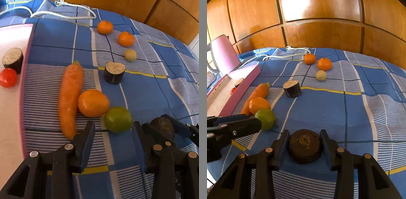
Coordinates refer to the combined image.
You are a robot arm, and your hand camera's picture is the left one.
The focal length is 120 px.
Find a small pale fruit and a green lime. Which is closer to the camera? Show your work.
Small pale fruit: pixel (130, 55), depth ≈ 23.5 cm
Green lime: pixel (118, 119), depth ≈ 13.4 cm
Compare the depths: 13.4 < 23.5
Closer to the camera: green lime
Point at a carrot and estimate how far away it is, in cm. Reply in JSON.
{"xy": [70, 99], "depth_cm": 12.7}
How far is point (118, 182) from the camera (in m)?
0.107
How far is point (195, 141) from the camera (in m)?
0.138
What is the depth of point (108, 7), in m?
0.378
